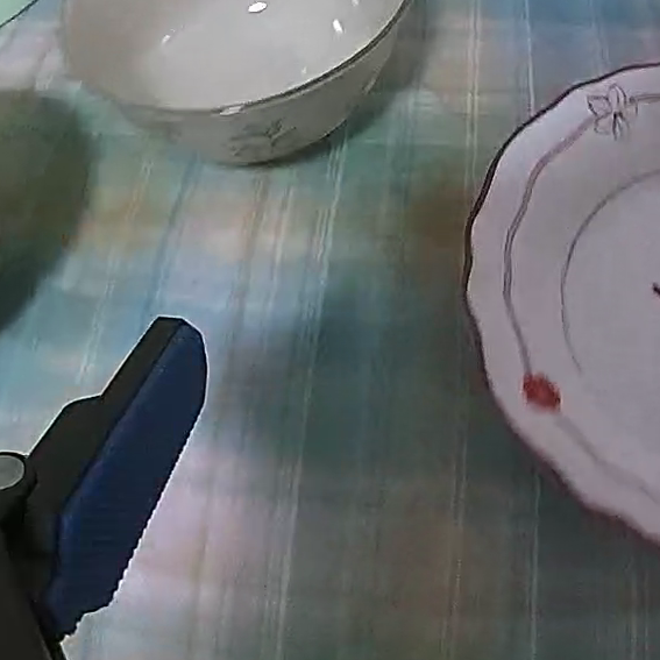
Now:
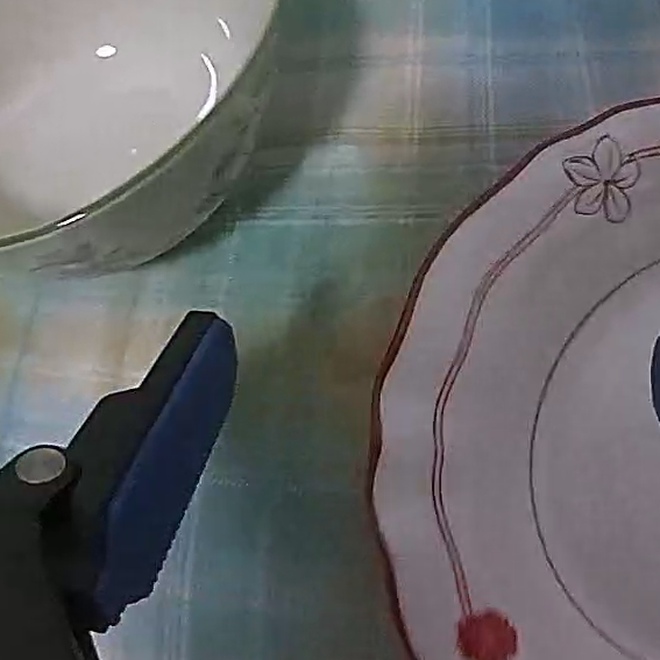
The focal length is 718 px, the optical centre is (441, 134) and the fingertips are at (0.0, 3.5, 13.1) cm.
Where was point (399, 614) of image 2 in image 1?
[484, 369]
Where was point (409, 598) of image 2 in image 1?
[490, 360]
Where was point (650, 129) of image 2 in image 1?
[645, 83]
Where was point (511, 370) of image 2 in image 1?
[551, 231]
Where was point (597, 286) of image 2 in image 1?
[609, 184]
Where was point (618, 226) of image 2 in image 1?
[623, 145]
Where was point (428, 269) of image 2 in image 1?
[499, 158]
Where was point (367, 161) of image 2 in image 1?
[441, 102]
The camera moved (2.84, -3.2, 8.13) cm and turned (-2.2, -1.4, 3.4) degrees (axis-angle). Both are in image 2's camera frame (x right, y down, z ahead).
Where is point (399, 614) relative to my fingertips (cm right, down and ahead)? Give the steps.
Same point in image 1: (484, 369)
Lens distortion: too large to triangulate
Depth by eye ≈ 11.2 cm
Right of the camera ≈ -0.8 cm
Down from the camera ≈ 8.9 cm
From the fingertips = (right, down, depth) − fingertips = (-0.8, 8.9, 11.2) − (0.0, 3.5, 13.1) = (-0.8, 5.4, -1.9) cm
If I closed now, would that point be between the fingertips? no
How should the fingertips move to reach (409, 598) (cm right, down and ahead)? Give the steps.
Same point in image 1: (490, 360)
Lens distortion: too large to triangulate
Depth by eye ≈ 11.3 cm
Right of the camera ≈ -0.6 cm
Down from the camera ≈ 8.6 cm
From the fingertips = (right, down, depth) − fingertips = (-0.6, 8.6, 11.3) − (0.0, 3.5, 13.1) = (-0.6, 5.1, -1.8) cm
If I closed now, would that point be between the fingertips? no
